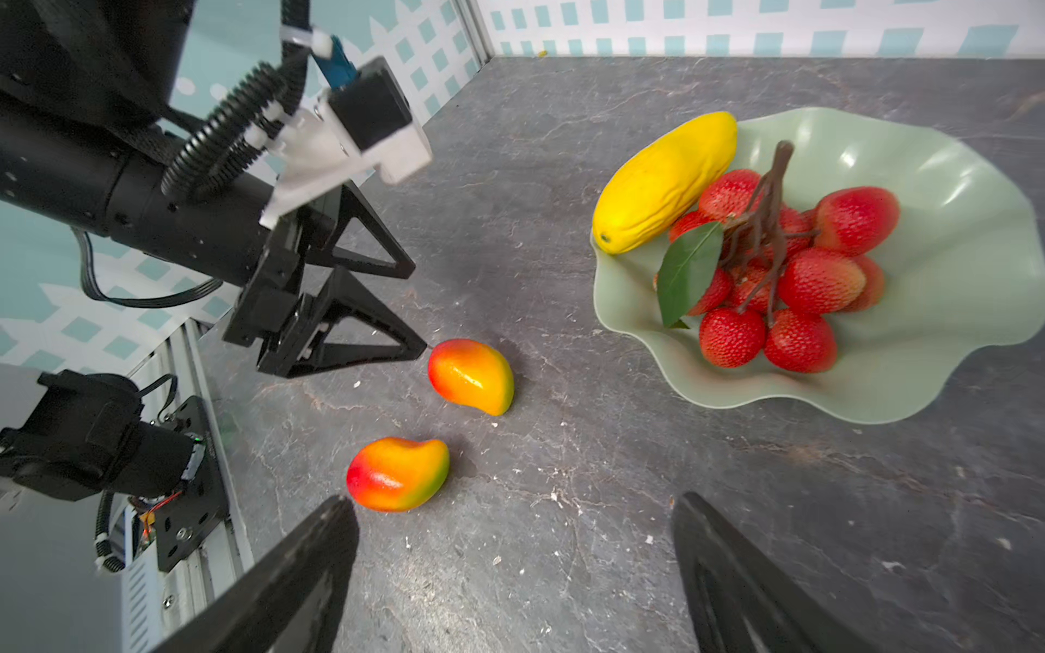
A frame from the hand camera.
[INFO] the yellow fruit at [658, 184] width (centimetres): 5.2
[INFO] longest extent of the yellow fruit at [658, 184] (centimetres): 13.3
